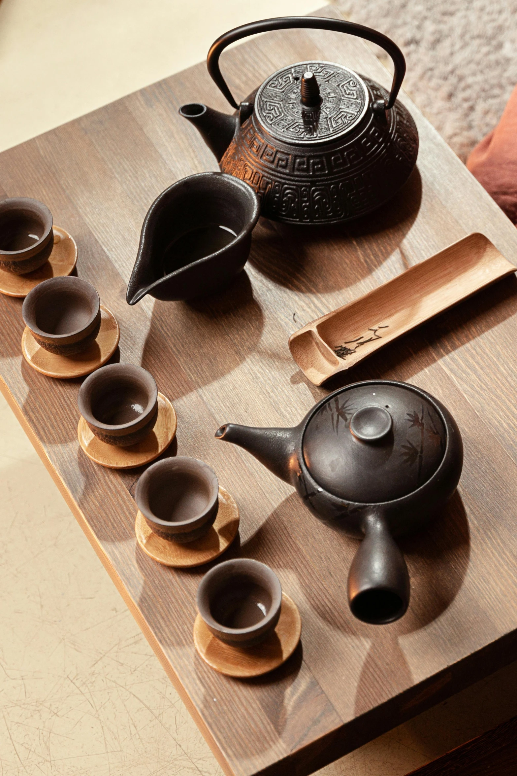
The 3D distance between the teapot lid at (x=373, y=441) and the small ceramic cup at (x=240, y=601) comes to 0.151 m.
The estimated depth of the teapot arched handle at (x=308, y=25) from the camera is 0.899 m.
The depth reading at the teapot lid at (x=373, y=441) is 0.783 m.
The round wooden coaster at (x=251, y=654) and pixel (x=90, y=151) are 0.527 m apart.
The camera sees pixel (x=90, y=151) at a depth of 1.084 m.
